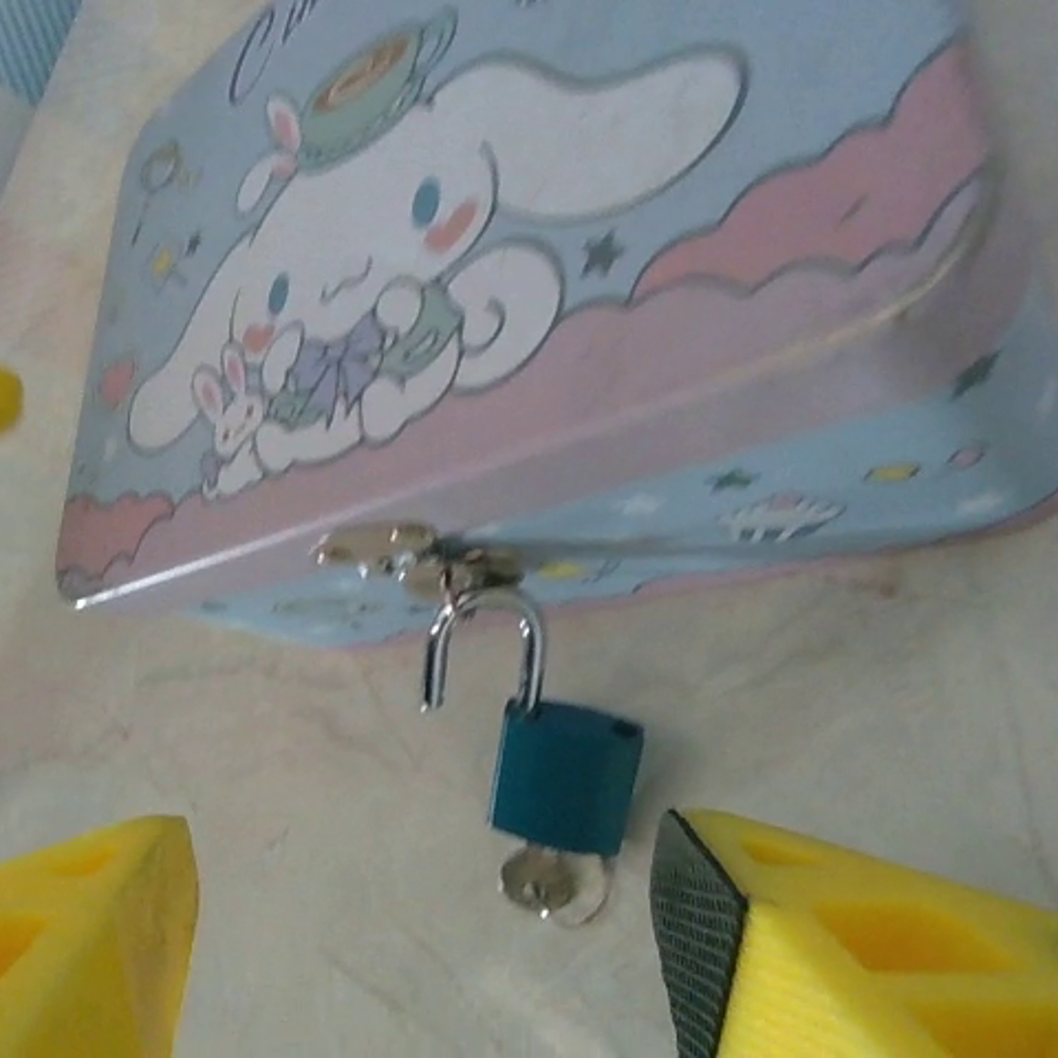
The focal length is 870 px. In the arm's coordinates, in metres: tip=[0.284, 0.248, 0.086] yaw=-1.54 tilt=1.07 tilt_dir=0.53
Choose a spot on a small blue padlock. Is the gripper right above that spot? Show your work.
Small blue padlock: at (567, 772)
Going straight down, the gripper lands at: (726, 875)
Gap right in the picture ≈ -0.016 m
Gap up in the picture ≈ 0.017 m
Picture right, in the arm's axes = (cos(yaw), sin(yaw)) = (cos(-1.54), sin(-1.54)) = (0.031, -1.000)
Picture up, in the arm's axes = (-sin(yaw), cos(yaw)) = (1.000, 0.031)
Move = gap right × picture right + gap up × picture up = -0.016 × (0.031, -1.000) + 0.017 × (1.000, 0.031) = (0.017, 0.017) m
Goal = tip + move = (0.284, 0.248) + (0.017, 0.017) = (0.301, 0.265) m
Distance to move = √(0.017² + 0.017²) = 0.024 m
Lined up (within 0.02 m)? 0.024 ≥ 0.02, so no
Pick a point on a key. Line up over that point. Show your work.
Key: at (556, 884)
Going straight down, the gripper lands at: (726, 875)
Gap right in the picture ≈ -0.033 m
Gap up in the picture ≈ 0.000 m
Picture right, in the arm's axes = (cos(yaw), sin(yaw)) = (cos(-1.54), sin(-1.54)) = (0.031, -1.000)
Picture up, in the arm's axes = (-sin(yaw), cos(yaw)) = (1.000, 0.031)
Move = gap right × picture right + gap up × picture up = -0.033 × (0.031, -1.000) + 0.000 × (1.000, 0.031) = (-0.001, 0.033) m
Goal = tip + move = (0.284, 0.248) + (-0.001, 0.033) = (0.283, 0.281) m
Distance to move = √((-0.001)² + 0.033²) = 0.033 m
Lined up before the move (within 0.02 m)? 0.033 ≥ 0.02, so no
